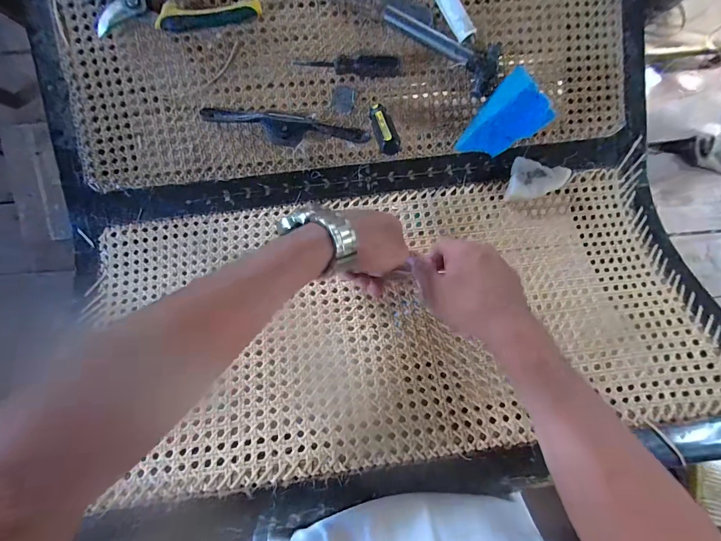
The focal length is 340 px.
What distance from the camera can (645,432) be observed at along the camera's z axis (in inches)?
13.06

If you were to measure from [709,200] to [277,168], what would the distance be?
160.1 cm

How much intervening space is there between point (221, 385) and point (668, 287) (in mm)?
524

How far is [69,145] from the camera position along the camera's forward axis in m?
0.410

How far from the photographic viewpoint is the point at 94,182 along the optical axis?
0.414 m

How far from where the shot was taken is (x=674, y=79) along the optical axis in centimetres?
123.0

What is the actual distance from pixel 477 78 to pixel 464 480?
1.489 feet

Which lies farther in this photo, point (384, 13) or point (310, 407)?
point (384, 13)

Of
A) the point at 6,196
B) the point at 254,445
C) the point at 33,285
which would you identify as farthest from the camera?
the point at 33,285

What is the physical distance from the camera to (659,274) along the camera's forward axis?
0.410 m

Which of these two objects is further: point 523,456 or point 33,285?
point 33,285

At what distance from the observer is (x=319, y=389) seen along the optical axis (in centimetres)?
35.1

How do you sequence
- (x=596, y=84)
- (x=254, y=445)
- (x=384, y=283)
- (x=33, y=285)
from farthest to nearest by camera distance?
(x=33, y=285)
(x=596, y=84)
(x=384, y=283)
(x=254, y=445)

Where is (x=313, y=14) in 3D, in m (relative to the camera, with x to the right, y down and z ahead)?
(-0.058, -0.311, 0.409)

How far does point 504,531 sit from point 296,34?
562 millimetres

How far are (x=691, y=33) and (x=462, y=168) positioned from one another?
1.336 meters

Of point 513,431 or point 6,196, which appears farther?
point 6,196

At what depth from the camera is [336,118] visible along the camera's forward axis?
42.2 cm

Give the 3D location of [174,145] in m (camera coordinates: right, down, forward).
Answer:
(-0.230, -0.154, 0.415)

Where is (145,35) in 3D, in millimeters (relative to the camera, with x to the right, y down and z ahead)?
(-254, -277, 398)

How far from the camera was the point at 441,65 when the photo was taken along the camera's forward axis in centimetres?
42.3

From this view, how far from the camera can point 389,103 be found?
42.5cm

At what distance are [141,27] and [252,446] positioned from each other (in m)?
0.486
